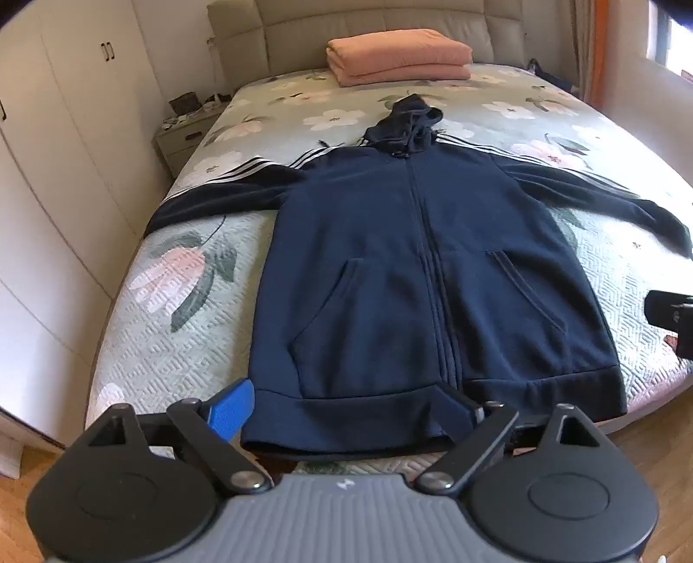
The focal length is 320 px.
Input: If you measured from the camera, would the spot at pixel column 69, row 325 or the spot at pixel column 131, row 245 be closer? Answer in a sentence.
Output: For the spot at pixel column 69, row 325 versus the spot at pixel column 131, row 245, closer to the camera is the spot at pixel column 69, row 325.
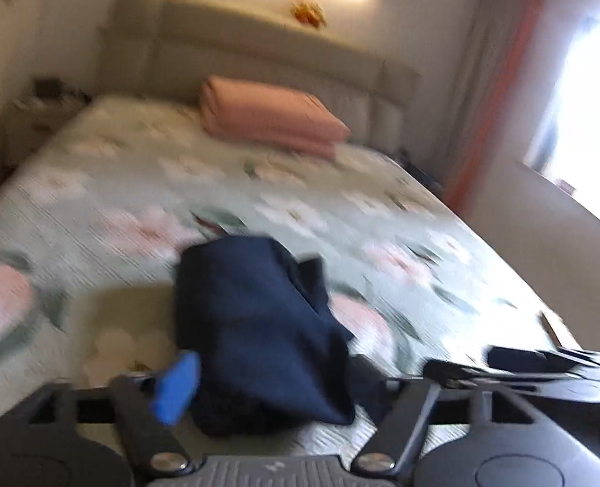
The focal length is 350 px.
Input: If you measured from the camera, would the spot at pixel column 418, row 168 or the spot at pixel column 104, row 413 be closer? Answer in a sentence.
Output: For the spot at pixel column 418, row 168 versus the spot at pixel column 104, row 413, closer to the camera is the spot at pixel column 104, row 413.
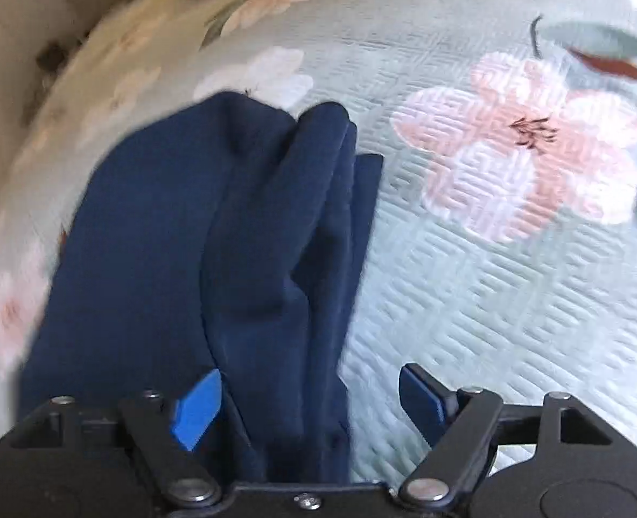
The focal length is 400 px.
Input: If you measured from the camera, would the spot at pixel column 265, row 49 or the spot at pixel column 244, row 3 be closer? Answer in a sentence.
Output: For the spot at pixel column 265, row 49 versus the spot at pixel column 244, row 3, closer to the camera is the spot at pixel column 265, row 49.
